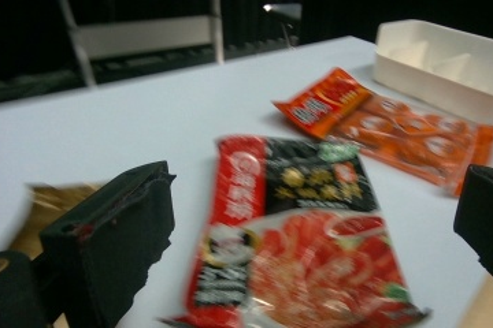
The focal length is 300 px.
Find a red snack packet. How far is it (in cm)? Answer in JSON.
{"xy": [427, 142], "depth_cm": 33.4}
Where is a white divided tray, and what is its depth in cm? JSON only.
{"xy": [462, 71], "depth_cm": 53.1}
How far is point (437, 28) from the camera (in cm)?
53.9
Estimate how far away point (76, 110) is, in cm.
36.8
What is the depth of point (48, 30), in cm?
156.6
